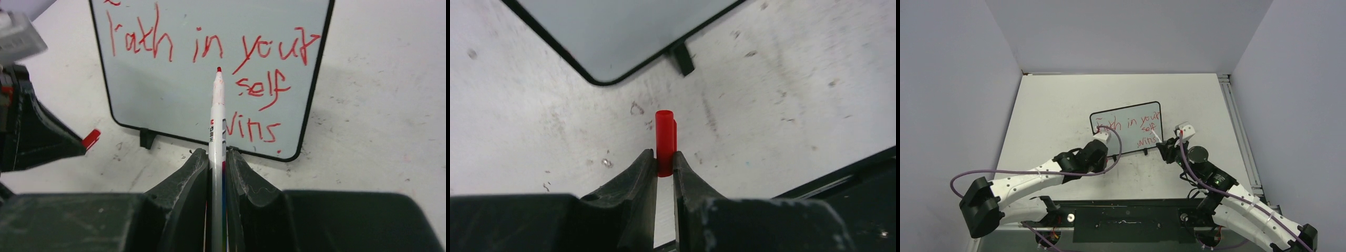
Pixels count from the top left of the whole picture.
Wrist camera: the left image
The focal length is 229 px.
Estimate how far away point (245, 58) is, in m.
0.266
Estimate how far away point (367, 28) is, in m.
0.422
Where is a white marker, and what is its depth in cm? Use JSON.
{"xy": [216, 112], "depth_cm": 14.1}
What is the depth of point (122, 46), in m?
0.314
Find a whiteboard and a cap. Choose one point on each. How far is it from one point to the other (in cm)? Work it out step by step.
Whiteboard: at (173, 89), depth ≈ 31.7 cm
Cap: at (90, 139), depth ≈ 30.4 cm
Difference in the image plane ≈ 12.8 cm
Depth difference = 31.7 − 30.4 = 1.3 cm
Straight-line distance = √(difference in the image plane² + depth difference²) = √(12.8² + 1.3²) = 12.9 cm
